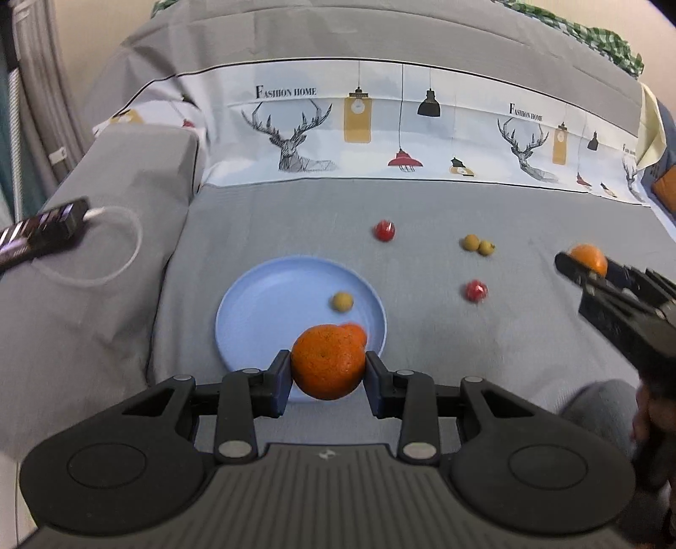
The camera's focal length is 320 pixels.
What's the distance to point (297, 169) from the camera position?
61.8 centimeters
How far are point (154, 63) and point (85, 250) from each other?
49.6 centimeters
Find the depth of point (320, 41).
50.8 centimeters
